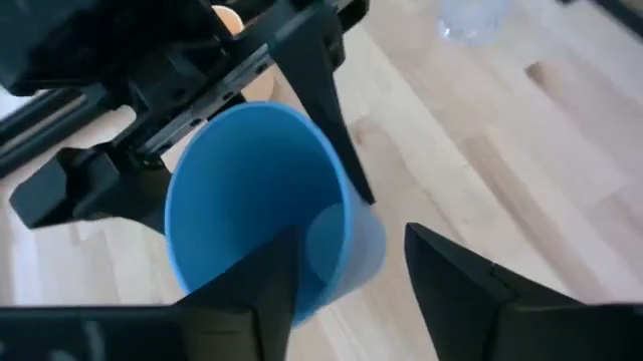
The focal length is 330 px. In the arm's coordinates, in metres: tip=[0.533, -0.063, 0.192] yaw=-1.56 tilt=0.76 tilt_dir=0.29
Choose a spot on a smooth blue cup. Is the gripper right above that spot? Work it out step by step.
Smooth blue cup: pixel (259, 182)
Going straight down, the gripper lands at: (393, 282)
Offset right in the image ≈ -0.053 m
Offset up in the image ≈ 0.039 m
Image right, in the arm's axes = (cos(yaw), sin(yaw)) = (cos(-1.56), sin(-1.56)) = (0.011, -1.000)
Image up, in the arm's axes = (-sin(yaw), cos(yaw)) = (1.000, 0.011)
Move = offset right × image right + offset up × image up = -0.053 × (0.011, -1.000) + 0.039 × (1.000, 0.011) = (0.038, 0.053) m
New position = tip + move = (0.533, -0.063) + (0.038, 0.053) = (0.571, -0.010) m
Distance to move = √(0.038² + 0.053²) = 0.065 m
Lined up (within 0.02 m)? 0.065 ≥ 0.02, so no
